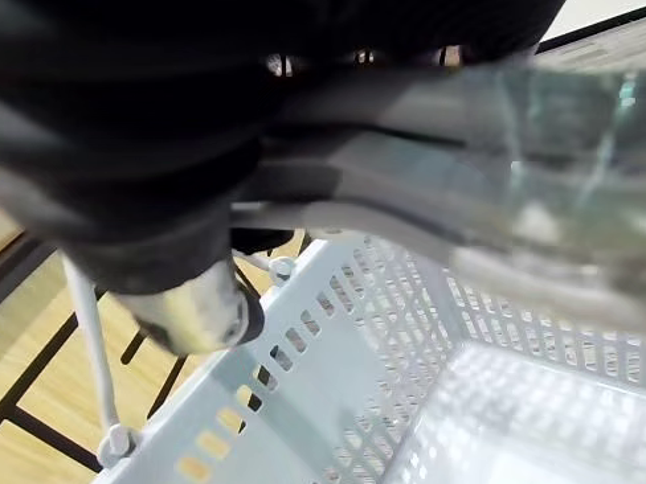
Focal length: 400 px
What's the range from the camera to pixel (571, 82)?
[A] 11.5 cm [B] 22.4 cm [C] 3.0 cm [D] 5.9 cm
D
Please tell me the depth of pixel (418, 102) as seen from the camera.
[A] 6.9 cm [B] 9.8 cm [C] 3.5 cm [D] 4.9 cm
A
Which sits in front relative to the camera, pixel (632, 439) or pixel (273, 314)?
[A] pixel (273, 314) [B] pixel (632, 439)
A
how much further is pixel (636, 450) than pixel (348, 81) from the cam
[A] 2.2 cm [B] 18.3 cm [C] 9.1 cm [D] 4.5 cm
B
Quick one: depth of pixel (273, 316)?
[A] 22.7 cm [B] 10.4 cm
A
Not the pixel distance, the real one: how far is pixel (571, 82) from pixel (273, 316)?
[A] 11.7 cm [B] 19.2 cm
B
